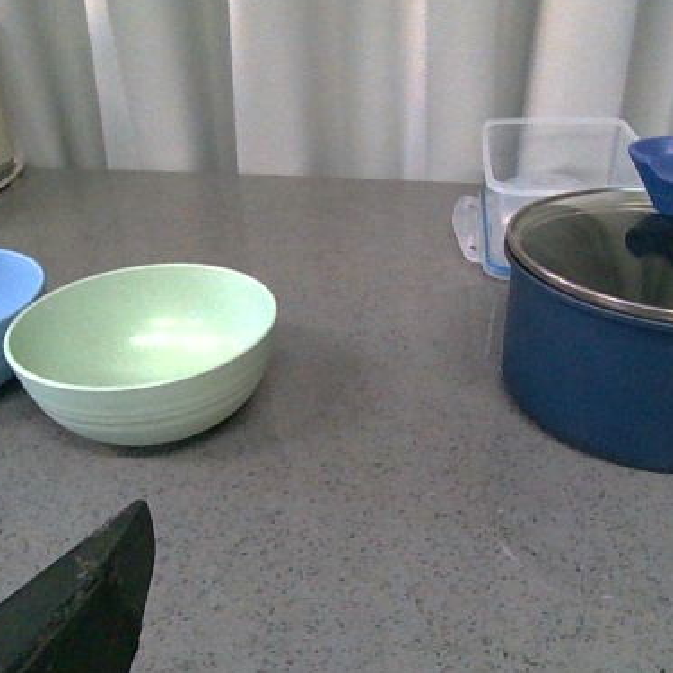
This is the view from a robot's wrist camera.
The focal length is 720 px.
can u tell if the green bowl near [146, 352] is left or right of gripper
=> Confirmed: left.
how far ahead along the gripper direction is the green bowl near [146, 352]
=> Around 11.5 in forward.
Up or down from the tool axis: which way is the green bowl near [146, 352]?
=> Shift down.
